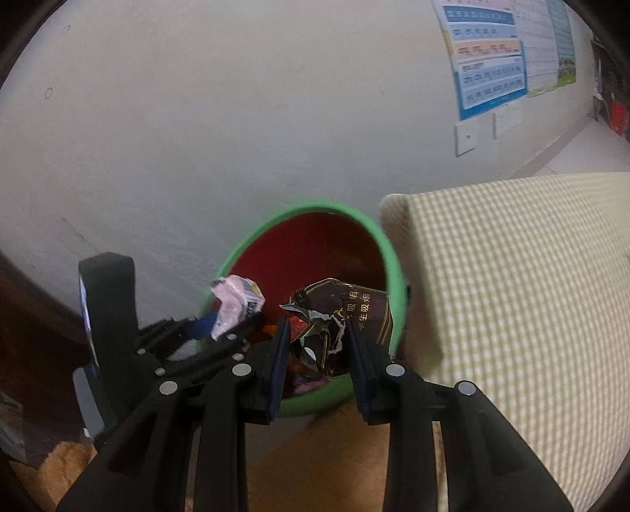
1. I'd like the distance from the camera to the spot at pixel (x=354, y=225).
around 0.252 metres
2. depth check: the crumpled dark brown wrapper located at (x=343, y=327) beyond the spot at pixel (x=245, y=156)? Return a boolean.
false
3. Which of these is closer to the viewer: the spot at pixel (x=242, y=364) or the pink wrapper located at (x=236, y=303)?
the spot at pixel (x=242, y=364)
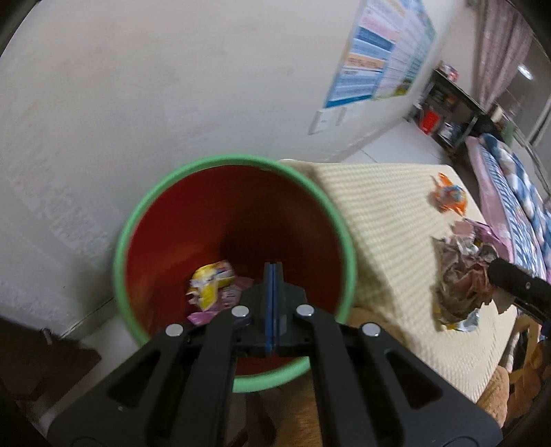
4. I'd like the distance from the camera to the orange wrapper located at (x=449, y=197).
around 0.306 metres
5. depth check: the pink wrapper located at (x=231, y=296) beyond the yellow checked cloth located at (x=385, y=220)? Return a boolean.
true
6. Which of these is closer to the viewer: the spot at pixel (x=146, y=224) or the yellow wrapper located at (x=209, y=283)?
the spot at pixel (x=146, y=224)
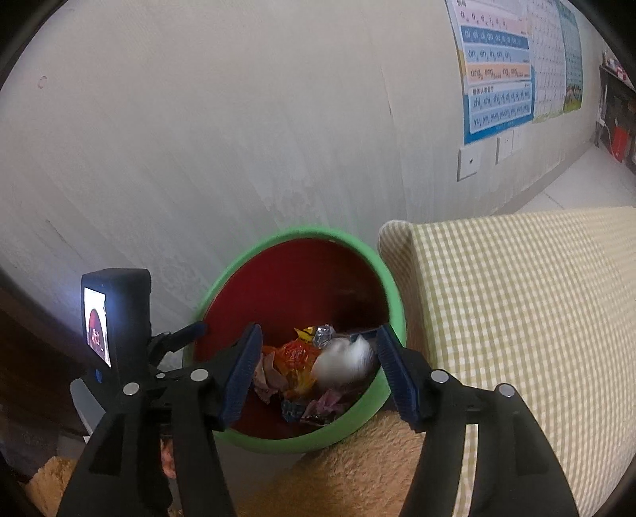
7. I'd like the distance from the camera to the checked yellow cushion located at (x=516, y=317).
around 0.171 metres
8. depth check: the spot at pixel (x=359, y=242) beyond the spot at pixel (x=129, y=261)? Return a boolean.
false
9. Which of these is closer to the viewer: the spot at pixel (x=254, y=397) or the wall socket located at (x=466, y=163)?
the spot at pixel (x=254, y=397)
